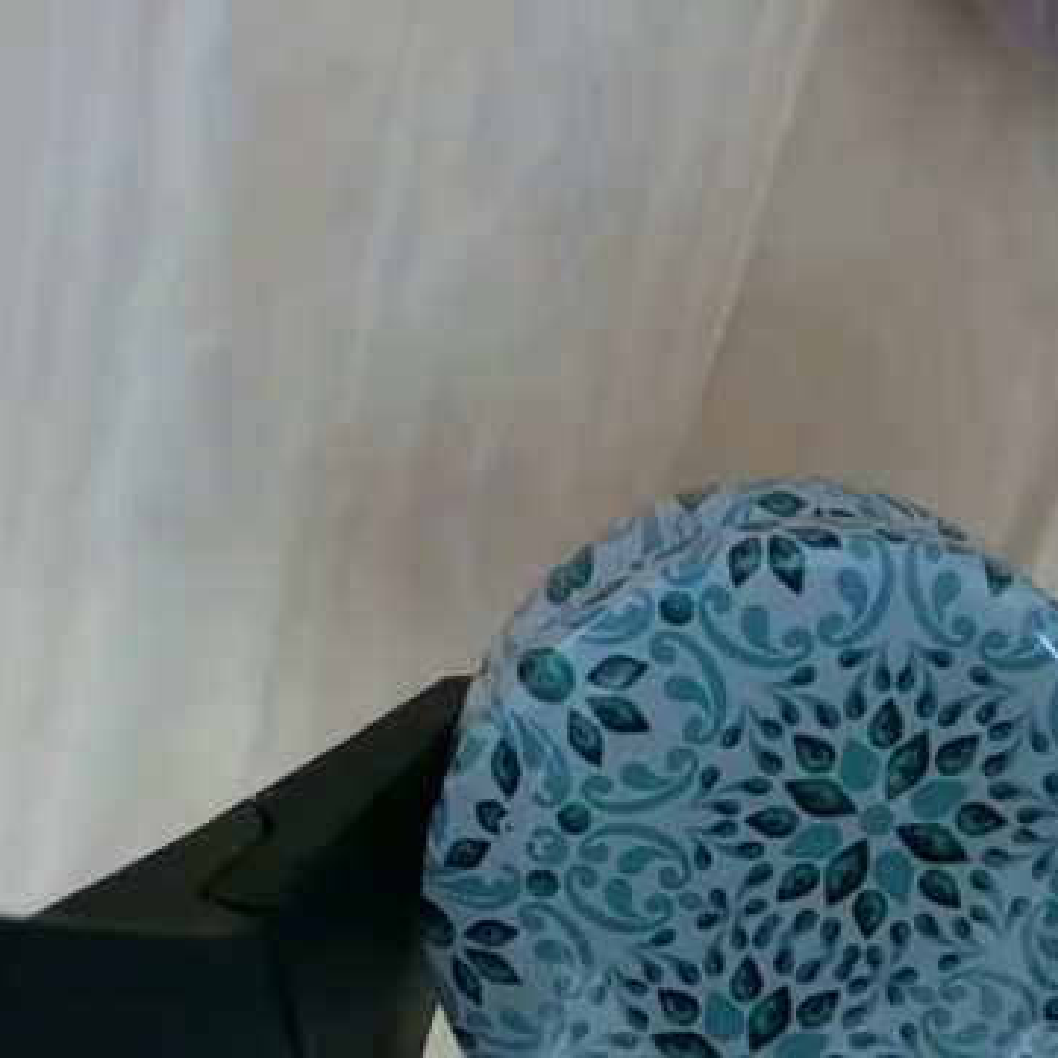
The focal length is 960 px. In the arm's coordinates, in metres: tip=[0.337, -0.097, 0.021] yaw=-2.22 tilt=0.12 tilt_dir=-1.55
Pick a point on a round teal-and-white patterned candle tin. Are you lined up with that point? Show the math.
Round teal-and-white patterned candle tin: at (803, 771)
Going straight down, the gripper lands at: (751, 705)
Gap right in the picture ~ -0.003 m
Gap up in the picture ~ 0.010 m (measured parallel to the ground, though from here the point appears below the landing spot)
Picture right, in the arm's axes = (cos(yaw), sin(yaw)) = (cos(-2.22), sin(-2.22)) = (-0.605, -0.797)
Picture up, in the arm's axes = (-sin(yaw), cos(yaw)) = (0.797, -0.605)
Move = gap right * picture right + gap up * picture up = -0.003 * (-0.605, -0.797) + 0.010 * (0.797, -0.605) = (0.010, -0.004) m
Target = tip + move = (0.337, -0.097) + (0.010, -0.004) = (0.347, -0.101) m
Distance to move = sqrt(0.010**2 + (-0.004)**2) = 0.011 m
Lined up (within 0.02 m)? 0.011 < 0.02, so yes
